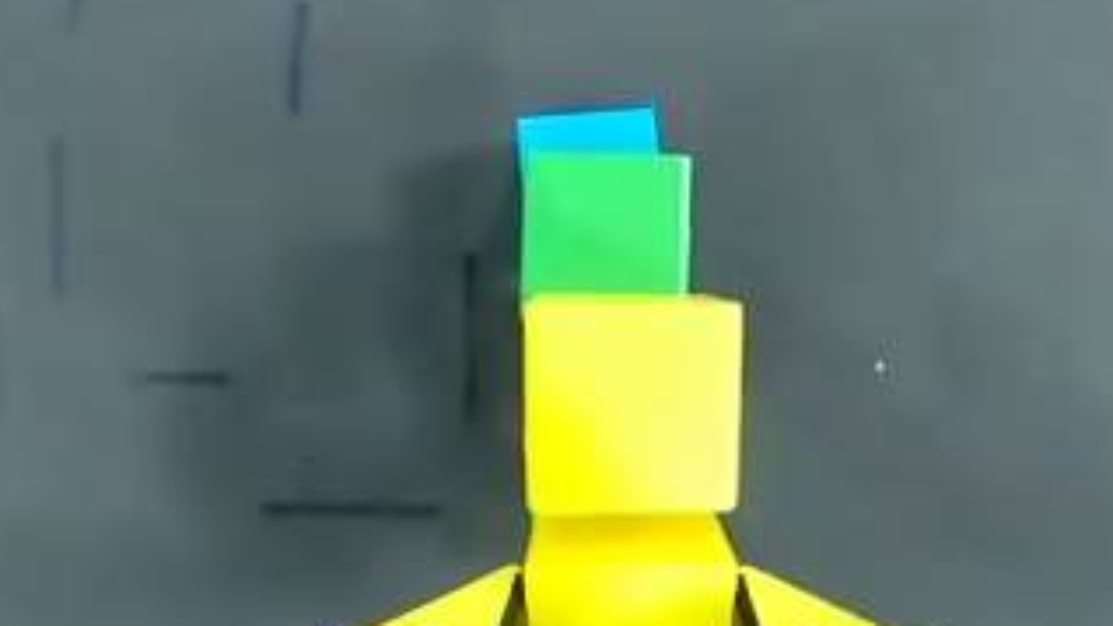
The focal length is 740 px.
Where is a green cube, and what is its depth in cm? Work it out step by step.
Location: (607, 215)
Endpoints: (523, 223), (687, 223)
Size in pixels = 687 - 523 = 164 px
Actual size ≈ 2.9 cm
Depth = focal length × actual size / size in pixels = 740 × 2.9 / 164 = 13.1 cm
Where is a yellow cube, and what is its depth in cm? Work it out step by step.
Location: (631, 372)
Endpoints: (633, 295), (633, 512)
Size in pixels = 512 - 295 = 217 px
Actual size ≈ 3.1 cm
Depth = focal length × actual size / size in pixels = 740 × 3.1 / 217 = 10.6 cm
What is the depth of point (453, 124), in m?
0.183
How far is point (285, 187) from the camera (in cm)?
18.0
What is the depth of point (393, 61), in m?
0.181
